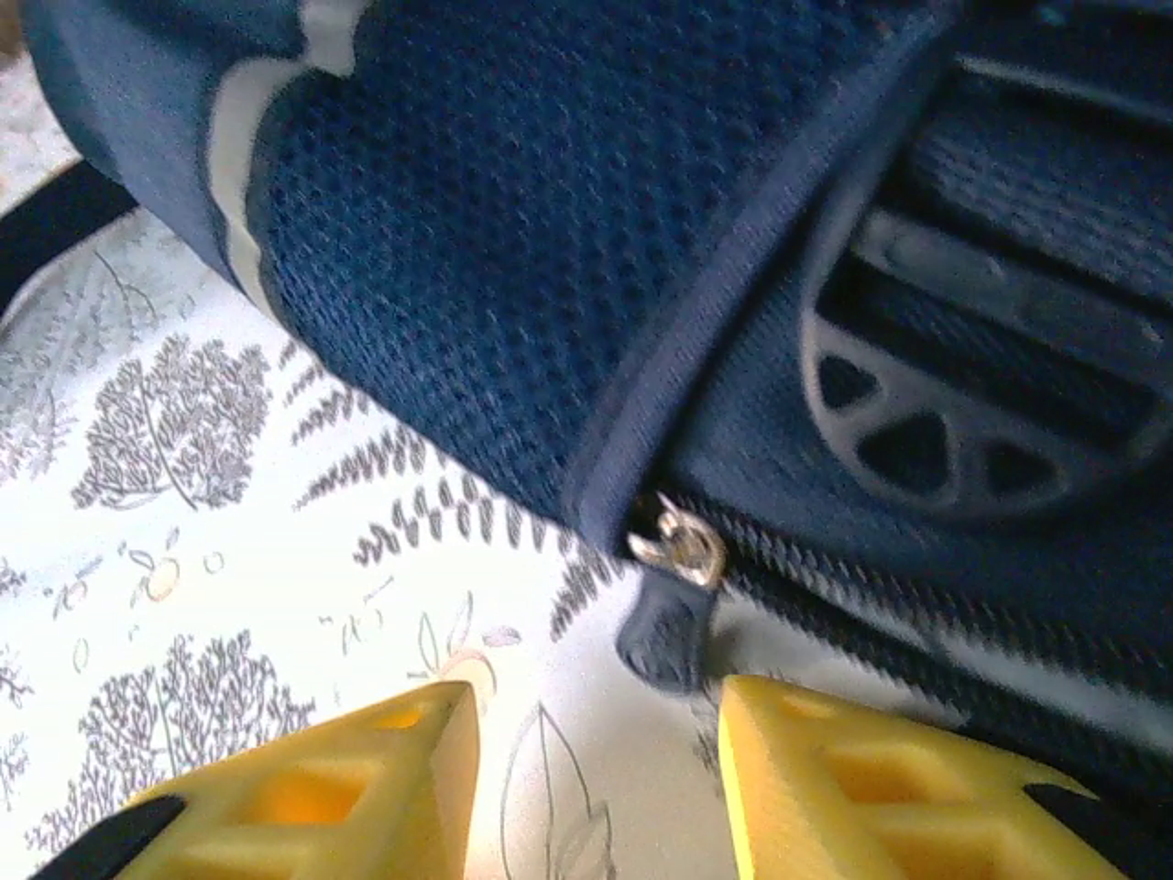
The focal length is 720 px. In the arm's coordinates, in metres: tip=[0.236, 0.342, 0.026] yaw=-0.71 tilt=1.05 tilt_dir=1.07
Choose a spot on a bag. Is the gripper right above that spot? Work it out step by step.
Bag: pixel (783, 292)
Spot straight below the gripper: (631, 731)
Error right in the image ≈ 0.033 m
Error up in the image ≈ 0.031 m
Image right, in the arm's axes = (cos(yaw), sin(yaw)) = (cos(-0.71), sin(-0.71)) = (0.758, -0.652)
Image up, in the arm's axes = (-sin(yaw), cos(yaw)) = (0.652, 0.758)
Move = error right · image right + error up · image up = 0.033 · (0.758, -0.652) + 0.031 · (0.652, 0.758) = (0.045, 0.002) m
Target = tip + move = (0.236, 0.342) + (0.045, 0.002) = (0.281, 0.344) m
Distance to move = √(0.045² + 0.002²) = 0.045 m
Lined up (within 0.02 m)? 0.045 ≥ 0.02, so no
